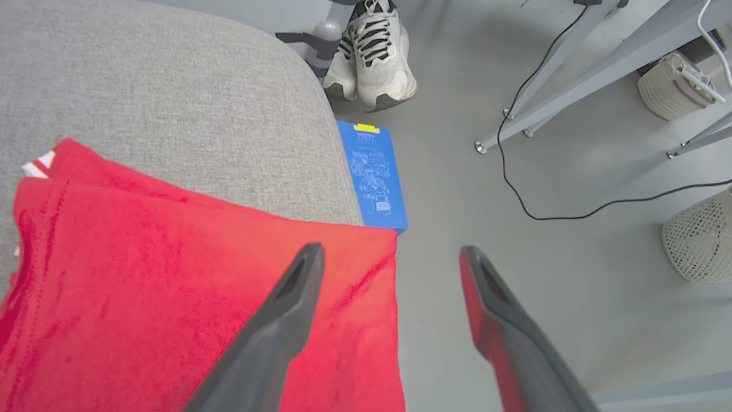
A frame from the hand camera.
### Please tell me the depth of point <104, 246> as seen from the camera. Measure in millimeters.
approx. 175 mm

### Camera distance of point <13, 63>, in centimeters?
approx. 20.9 cm

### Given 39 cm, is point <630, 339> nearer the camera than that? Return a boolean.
false

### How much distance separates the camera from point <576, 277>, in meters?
approx. 0.799 m

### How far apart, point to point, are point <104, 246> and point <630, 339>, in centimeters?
approx. 102.0 cm

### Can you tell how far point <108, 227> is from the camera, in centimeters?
approx. 17.8 cm

